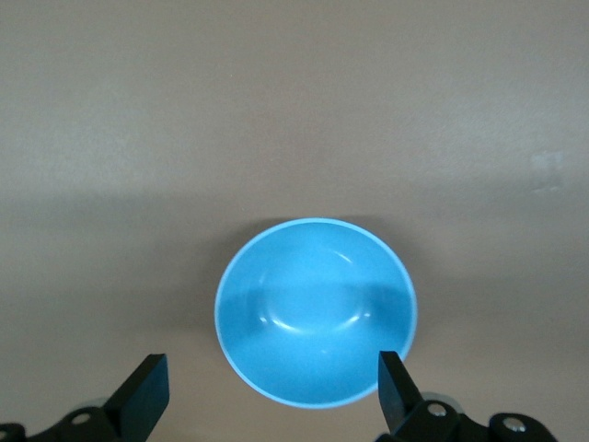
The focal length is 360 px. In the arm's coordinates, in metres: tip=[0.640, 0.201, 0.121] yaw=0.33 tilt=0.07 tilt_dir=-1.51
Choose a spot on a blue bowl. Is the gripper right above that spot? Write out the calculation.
Blue bowl: at (316, 296)
Going straight down, the gripper lands at: (287, 281)
Offset right in the picture: about 0.023 m
Offset up in the picture: about -0.013 m
Picture right, in the arm's axes = (cos(yaw), sin(yaw)) = (cos(0.33), sin(0.33)) = (0.946, 0.324)
Picture up, in the arm's axes = (-sin(yaw), cos(yaw)) = (-0.324, 0.946)
Move = offset right * picture right + offset up * picture up = 0.023 * (0.946, 0.324) + (-0.013) * (-0.324, 0.946) = (0.026, -0.005) m
Target = tip + move = (0.640, 0.201) + (0.026, -0.005) = (0.666, 0.196) m
Length of the move = sqrt(0.026^2 + (-0.005)^2) = 0.026 m
Lined up (within 0.02 m)? 0.026 >= 0.02, so no
